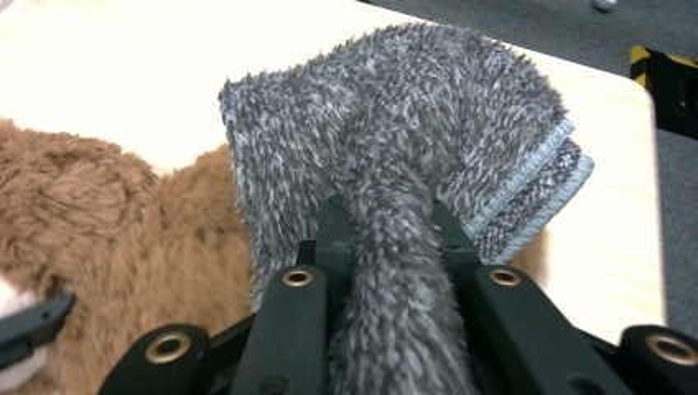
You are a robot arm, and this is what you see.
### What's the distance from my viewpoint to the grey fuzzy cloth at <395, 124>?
Approx. 10.5 cm.

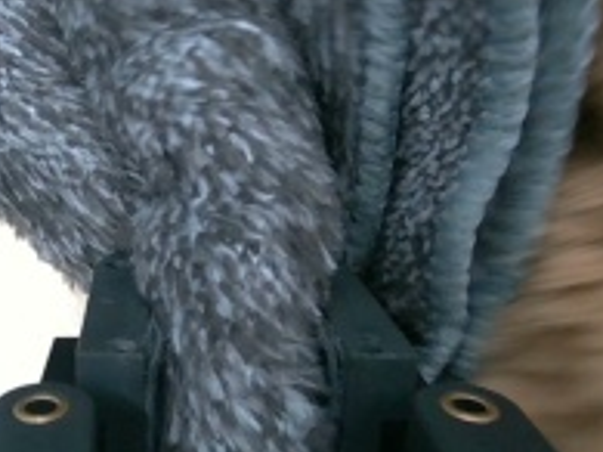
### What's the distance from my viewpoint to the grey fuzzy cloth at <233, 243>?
Approx. 9.3 cm.

